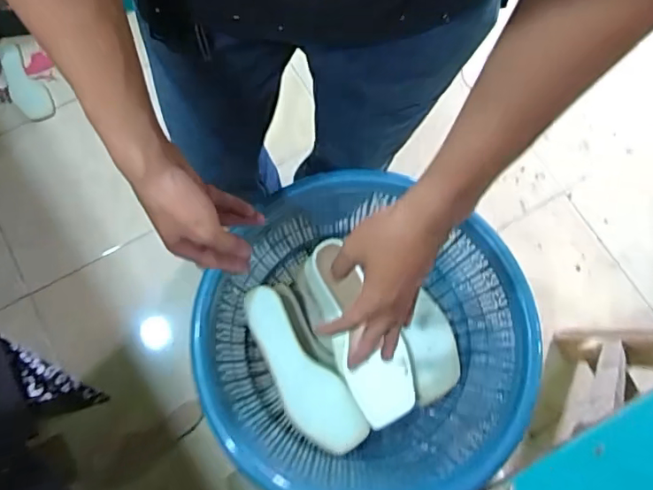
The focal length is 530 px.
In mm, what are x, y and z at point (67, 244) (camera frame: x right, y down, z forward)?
(-624, -1, 1258)

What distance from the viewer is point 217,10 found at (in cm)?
45.4

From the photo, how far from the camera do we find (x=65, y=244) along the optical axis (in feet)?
4.131

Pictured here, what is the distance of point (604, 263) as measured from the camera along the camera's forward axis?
4.323ft

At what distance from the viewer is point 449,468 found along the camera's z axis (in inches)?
24.88

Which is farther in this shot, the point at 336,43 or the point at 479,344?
the point at 479,344

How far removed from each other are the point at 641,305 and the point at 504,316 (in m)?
0.790

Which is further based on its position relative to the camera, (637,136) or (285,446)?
(637,136)

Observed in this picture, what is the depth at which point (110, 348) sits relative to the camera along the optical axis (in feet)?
3.966

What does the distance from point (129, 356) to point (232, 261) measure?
82.7 centimetres

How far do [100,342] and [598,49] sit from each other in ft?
3.817

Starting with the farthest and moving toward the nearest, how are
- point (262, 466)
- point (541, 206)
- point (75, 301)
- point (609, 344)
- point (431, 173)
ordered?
point (541, 206) → point (75, 301) → point (609, 344) → point (262, 466) → point (431, 173)

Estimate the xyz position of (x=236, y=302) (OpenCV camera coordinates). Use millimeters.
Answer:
(-119, 75, 703)

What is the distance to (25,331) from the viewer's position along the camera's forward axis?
1177mm

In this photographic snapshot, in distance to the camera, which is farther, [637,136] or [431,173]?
[637,136]

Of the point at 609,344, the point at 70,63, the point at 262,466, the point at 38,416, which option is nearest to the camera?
the point at 70,63

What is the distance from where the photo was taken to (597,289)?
4.159 ft

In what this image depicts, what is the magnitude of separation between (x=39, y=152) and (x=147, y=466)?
0.790 meters

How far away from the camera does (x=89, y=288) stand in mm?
1237

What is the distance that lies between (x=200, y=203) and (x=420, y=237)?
183 millimetres

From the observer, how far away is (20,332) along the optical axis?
1.170 meters

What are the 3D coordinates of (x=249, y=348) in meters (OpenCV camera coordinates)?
(-0.106, 0.141, 0.732)

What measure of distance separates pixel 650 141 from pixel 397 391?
1.124 m
